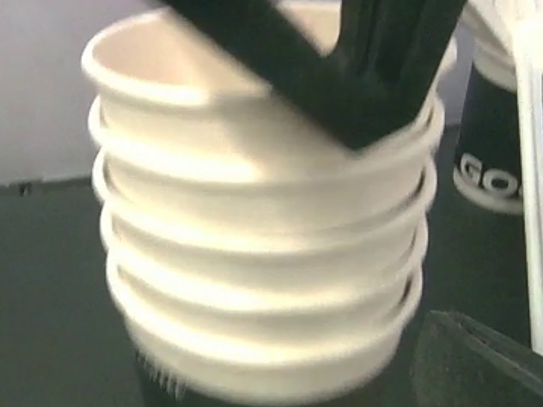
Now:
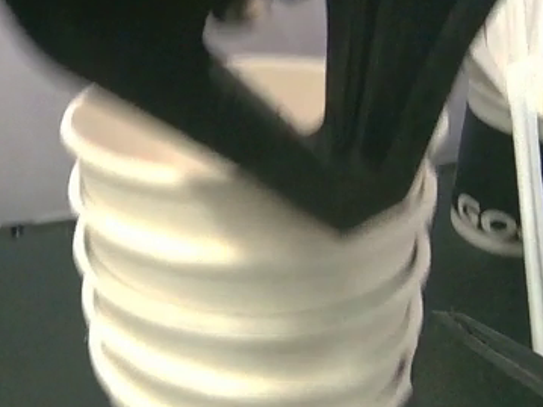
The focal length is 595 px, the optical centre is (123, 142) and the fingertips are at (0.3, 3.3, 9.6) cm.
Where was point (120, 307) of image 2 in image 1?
[138, 229]
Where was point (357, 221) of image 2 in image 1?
[370, 141]
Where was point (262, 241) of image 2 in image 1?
[280, 159]
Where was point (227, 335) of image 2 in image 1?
[243, 251]
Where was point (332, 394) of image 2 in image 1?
[341, 309]
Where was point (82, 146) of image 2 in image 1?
[105, 74]
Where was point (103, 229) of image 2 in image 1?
[124, 154]
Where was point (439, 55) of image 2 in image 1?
out of view
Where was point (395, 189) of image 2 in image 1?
[407, 107]
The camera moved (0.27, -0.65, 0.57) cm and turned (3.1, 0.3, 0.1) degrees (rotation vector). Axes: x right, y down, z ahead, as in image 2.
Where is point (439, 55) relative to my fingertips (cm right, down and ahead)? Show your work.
In image 1: out of view, so can't triangulate
Estimated depth ≈ 8.1 cm
Right of the camera = (x - centre x) × depth / focal length = (439 - 123) × 8.1 / 595 = 4.3 cm
Down from the camera = (y - centre y) × depth / focal length = (55 - 142) × 8.1 / 595 = -1.2 cm
Offset = (right, down, depth) - fingertips = (4.3, -1.2, 8.1) - (0.3, 3.3, 9.6) = (4.0, -4.5, -1.5) cm
Would closing now pinch that exact spot? no
